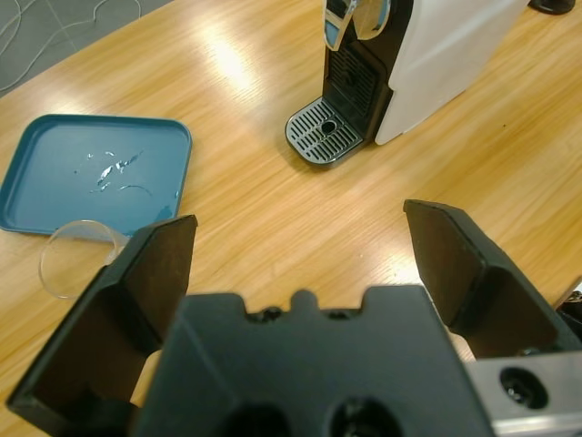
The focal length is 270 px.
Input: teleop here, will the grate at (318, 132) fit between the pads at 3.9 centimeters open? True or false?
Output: False
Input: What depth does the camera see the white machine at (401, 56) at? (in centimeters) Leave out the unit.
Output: 21.8
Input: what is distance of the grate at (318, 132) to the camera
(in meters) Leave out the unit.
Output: 0.339
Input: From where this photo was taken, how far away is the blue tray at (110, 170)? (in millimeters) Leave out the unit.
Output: 352
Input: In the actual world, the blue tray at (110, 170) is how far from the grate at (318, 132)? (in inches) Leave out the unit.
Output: 10.8
